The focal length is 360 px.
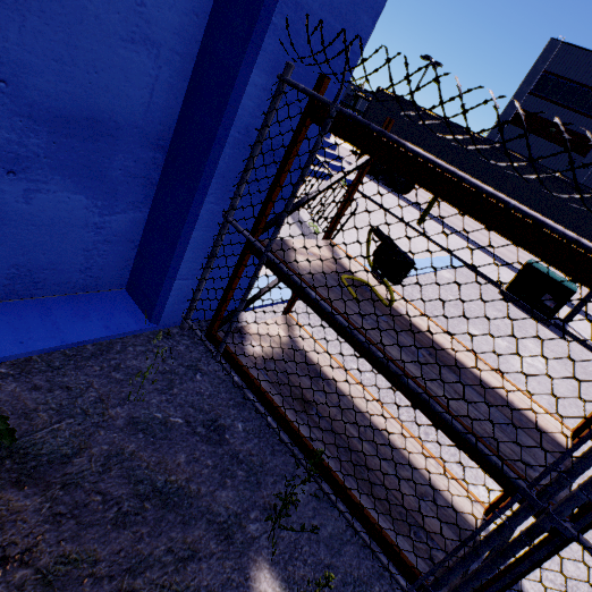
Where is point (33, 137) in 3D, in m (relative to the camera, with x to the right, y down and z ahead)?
(-1.48, -0.90, 2.10)

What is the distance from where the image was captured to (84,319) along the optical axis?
9.26 feet

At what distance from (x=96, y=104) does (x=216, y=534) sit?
100 inches

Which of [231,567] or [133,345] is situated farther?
[133,345]

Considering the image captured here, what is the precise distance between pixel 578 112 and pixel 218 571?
3870cm

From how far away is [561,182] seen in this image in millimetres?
12731

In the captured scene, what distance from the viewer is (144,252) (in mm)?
3013

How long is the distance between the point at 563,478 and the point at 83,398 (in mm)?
2603

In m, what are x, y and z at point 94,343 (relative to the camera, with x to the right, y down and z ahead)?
(-1.44, 0.33, 2.75)

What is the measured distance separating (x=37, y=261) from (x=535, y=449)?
11.2 ft

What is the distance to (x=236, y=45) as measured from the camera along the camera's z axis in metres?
2.12

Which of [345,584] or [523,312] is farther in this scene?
[523,312]

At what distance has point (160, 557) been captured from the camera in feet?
6.25

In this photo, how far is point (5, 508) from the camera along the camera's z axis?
182 centimetres

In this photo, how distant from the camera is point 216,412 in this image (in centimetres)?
271

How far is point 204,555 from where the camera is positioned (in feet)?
6.52

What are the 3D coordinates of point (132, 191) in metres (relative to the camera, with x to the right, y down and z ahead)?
(-1.19, -0.78, 2.70)

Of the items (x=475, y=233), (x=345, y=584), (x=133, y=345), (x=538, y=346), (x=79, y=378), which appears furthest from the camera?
(x=475, y=233)

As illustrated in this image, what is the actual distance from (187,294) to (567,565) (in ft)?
12.4

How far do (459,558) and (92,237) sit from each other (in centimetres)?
306

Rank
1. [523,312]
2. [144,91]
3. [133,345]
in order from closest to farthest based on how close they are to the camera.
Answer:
[144,91]
[133,345]
[523,312]

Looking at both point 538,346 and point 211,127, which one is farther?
point 538,346

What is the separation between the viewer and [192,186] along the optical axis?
2.54 metres
